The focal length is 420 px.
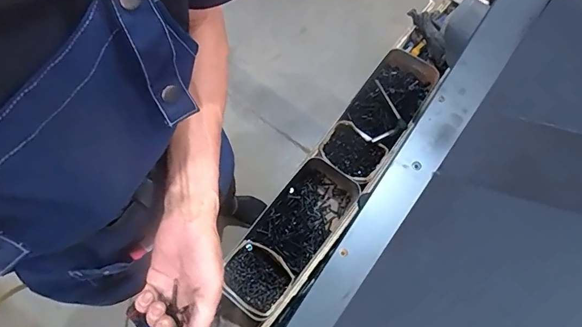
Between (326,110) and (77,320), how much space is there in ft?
3.675

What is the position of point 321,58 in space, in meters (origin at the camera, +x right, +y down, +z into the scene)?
(0.124, -0.423, 1.689)

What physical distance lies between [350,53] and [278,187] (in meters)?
0.608

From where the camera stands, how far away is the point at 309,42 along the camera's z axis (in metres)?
1.719

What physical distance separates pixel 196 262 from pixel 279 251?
1.275 feet

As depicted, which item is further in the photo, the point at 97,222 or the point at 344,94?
the point at 344,94

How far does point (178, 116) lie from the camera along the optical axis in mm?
342

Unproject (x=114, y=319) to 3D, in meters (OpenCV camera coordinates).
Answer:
(-0.555, 0.490, 1.304)

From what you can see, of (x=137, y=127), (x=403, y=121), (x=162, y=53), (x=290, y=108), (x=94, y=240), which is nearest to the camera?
(x=162, y=53)

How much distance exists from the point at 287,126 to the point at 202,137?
1056 millimetres

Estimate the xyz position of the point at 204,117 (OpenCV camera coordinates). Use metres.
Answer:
(-0.094, -0.050, 0.453)

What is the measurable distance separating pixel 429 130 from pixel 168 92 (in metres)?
0.371

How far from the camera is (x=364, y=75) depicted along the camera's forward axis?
1.610 meters

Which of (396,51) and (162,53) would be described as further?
(396,51)

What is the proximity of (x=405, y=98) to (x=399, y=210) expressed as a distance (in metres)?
0.415

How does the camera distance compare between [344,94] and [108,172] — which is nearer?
[108,172]

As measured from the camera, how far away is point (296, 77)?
67.04 inches

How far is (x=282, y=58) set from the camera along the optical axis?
1725 mm

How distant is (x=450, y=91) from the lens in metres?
0.586

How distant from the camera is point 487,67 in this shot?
60.7cm

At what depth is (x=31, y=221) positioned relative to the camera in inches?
12.38

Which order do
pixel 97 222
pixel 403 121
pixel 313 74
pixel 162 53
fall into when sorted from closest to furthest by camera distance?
pixel 162 53
pixel 97 222
pixel 403 121
pixel 313 74

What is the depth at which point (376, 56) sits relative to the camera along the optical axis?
5.300 feet
